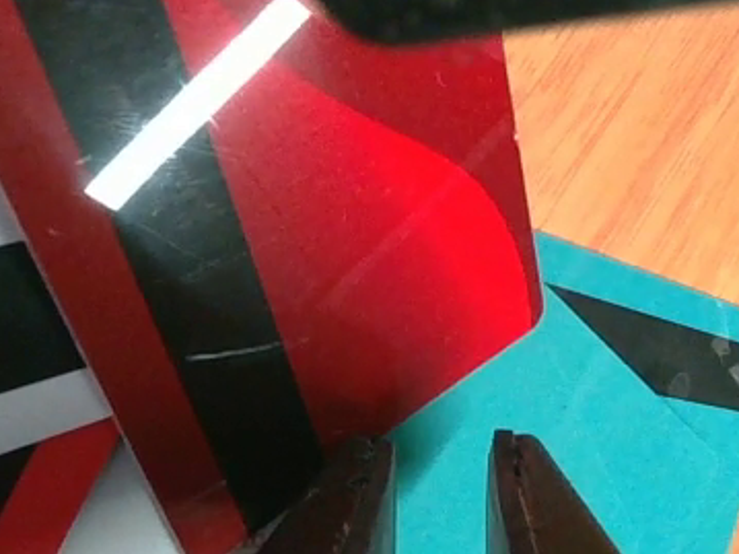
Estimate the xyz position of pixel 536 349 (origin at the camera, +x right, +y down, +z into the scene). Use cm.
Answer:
(2.4, 1.0, 11.5)

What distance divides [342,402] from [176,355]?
2.1 centimetres

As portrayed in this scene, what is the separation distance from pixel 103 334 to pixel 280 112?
2.6cm

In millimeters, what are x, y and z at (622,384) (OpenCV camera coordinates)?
(41, 17, 128)

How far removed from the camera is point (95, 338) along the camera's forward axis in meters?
0.074

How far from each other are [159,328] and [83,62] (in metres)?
0.025

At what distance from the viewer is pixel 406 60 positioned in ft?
0.278

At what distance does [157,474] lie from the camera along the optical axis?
82 millimetres

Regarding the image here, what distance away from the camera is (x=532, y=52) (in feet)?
0.338

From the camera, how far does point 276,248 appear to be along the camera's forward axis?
0.268ft

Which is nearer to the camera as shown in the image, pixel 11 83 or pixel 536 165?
pixel 11 83

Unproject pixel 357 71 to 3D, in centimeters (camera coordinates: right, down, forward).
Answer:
(-0.1, -2.1, 8.2)

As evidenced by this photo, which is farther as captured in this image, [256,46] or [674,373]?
[674,373]

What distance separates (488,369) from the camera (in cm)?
10.9

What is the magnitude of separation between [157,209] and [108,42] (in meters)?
0.015

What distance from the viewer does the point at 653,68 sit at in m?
0.117

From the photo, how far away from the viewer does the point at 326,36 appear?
79mm

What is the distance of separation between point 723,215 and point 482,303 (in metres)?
0.061

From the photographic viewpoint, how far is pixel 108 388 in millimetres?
76

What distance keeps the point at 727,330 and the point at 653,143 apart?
0.043m

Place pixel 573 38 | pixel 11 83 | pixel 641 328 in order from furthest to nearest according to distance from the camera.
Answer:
1. pixel 641 328
2. pixel 573 38
3. pixel 11 83

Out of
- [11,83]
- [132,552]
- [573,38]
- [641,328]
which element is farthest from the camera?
[641,328]

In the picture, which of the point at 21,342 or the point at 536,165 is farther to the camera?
the point at 536,165
